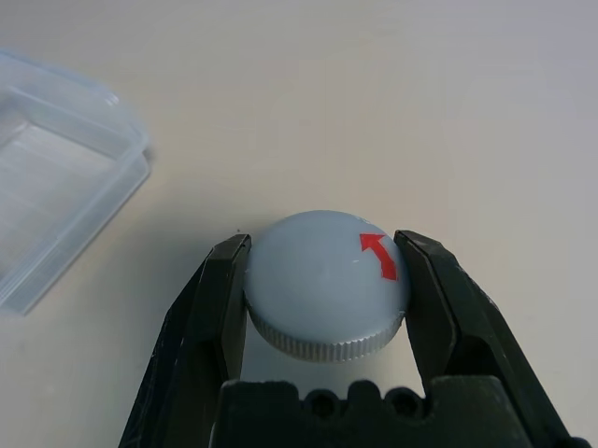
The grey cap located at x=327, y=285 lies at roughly 103 mm from the camera.
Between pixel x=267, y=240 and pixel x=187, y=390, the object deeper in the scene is pixel x=267, y=240.
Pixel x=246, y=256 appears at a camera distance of 113 mm.
